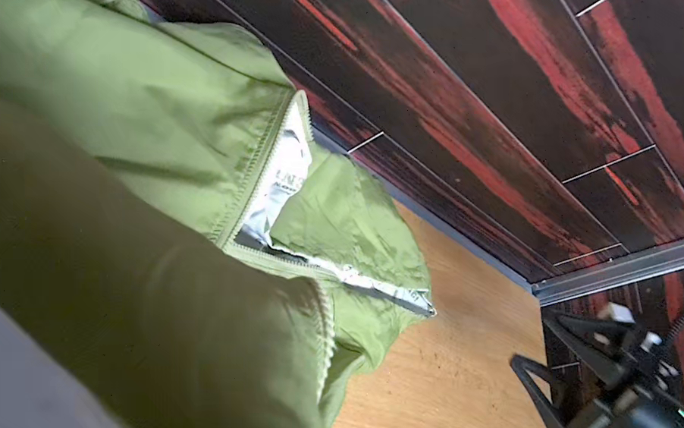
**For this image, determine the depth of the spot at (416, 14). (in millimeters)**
Roughly 486 mm

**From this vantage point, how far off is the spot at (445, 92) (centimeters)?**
Roughly 55.9 cm

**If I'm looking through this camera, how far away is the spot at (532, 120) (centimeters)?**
Roughly 59.2 cm

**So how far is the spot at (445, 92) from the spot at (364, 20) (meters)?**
Roughly 0.118 m

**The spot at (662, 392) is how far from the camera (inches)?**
Roughly 15.8 in

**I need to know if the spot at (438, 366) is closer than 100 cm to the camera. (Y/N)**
Y

